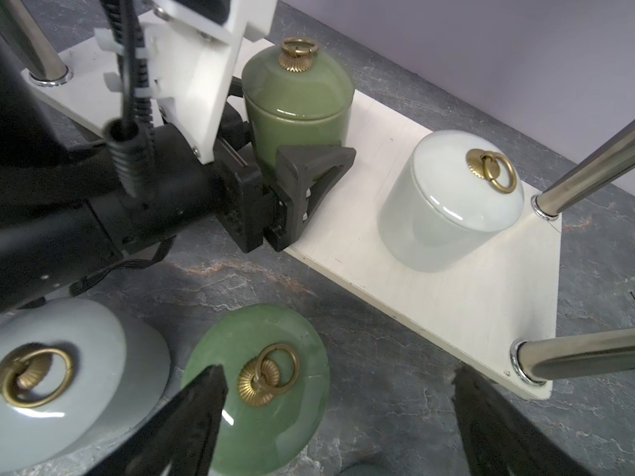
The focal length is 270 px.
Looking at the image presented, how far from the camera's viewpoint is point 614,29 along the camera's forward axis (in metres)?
0.294

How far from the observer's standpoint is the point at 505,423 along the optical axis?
0.215 ft

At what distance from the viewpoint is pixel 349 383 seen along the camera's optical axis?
234 mm

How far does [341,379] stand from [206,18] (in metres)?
0.243

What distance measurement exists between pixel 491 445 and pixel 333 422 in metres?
0.175

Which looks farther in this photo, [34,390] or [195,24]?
[34,390]

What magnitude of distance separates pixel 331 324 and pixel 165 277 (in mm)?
157

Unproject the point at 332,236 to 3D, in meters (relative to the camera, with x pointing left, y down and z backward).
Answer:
(-0.014, -0.002, -0.219)

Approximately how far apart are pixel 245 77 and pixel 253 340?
0.143m

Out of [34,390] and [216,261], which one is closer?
[34,390]

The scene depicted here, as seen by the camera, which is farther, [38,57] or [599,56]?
[599,56]

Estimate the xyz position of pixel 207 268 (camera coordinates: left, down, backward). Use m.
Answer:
(0.102, 0.027, -0.261)

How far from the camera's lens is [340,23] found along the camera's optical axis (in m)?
0.459

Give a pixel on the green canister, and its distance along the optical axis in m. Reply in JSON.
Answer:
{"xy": [297, 102], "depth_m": 0.153}

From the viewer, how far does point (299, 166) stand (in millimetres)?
149

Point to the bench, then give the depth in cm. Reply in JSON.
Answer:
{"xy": [366, 338], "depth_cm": 25.2}

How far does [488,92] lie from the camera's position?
1.344ft

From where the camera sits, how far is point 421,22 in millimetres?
395

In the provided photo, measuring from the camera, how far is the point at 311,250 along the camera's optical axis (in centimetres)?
21.1

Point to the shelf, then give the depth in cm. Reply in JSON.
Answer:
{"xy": [468, 288], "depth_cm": 21.4}
